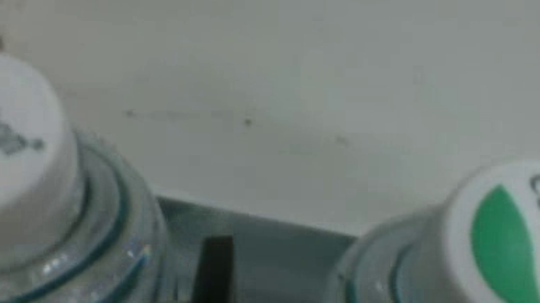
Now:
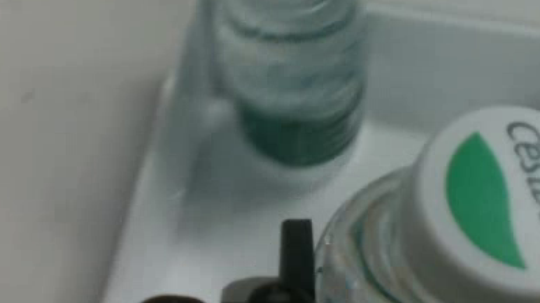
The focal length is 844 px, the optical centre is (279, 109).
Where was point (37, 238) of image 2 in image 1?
out of view
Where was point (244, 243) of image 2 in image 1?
out of view
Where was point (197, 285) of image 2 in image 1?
out of view
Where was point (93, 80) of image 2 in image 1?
out of view
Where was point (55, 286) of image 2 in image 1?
out of view
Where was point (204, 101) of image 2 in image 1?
out of view
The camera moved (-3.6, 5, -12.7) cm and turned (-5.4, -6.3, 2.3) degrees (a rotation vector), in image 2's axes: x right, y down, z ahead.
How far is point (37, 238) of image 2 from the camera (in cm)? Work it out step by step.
Same point in image 1: out of view, so can't triangulate
Depth by eye ≈ 42.7 cm
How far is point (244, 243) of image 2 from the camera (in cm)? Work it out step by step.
Same point in image 1: out of view, so can't triangulate
Depth by eye ≈ 41.9 cm
